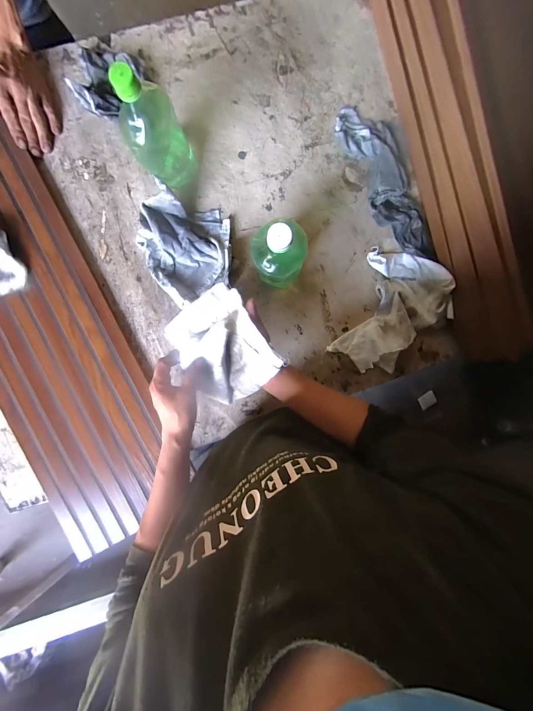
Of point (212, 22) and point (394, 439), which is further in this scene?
point (212, 22)

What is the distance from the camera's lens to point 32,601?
1014 millimetres

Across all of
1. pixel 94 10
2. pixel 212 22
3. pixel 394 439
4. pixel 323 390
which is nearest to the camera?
pixel 394 439

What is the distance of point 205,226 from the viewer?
0.51m

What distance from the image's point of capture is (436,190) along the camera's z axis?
48.6 centimetres

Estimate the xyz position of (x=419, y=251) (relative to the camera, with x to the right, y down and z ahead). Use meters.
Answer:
(0.294, -0.199, 0.521)

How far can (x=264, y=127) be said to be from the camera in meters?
0.53

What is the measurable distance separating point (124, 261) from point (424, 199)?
1.919 feet

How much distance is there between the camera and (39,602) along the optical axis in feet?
3.41

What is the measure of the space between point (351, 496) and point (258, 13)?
84.7 cm

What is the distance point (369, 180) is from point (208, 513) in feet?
2.04

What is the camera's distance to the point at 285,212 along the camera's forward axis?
1.733ft

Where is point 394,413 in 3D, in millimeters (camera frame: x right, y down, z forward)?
(655, 293, 1385)

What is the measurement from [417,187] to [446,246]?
0.15 m

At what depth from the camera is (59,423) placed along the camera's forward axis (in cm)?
48.8

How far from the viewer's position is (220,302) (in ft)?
1.30

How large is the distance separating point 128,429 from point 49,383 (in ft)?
0.53

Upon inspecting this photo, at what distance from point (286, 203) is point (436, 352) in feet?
1.39

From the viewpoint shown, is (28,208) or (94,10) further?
(94,10)

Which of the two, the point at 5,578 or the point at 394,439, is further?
the point at 5,578

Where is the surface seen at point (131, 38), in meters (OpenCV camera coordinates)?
(-0.258, -0.604, 0.517)

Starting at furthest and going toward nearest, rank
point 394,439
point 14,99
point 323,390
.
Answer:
point 14,99
point 323,390
point 394,439

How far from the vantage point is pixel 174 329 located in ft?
1.34
